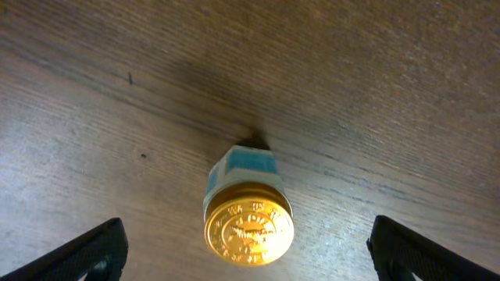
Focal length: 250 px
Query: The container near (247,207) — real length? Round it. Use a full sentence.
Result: From one end to the other, the container near (247,207) is roughly 0.06 m.
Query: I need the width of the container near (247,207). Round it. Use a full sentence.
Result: The breadth of the container near (247,207) is about 0.04 m.
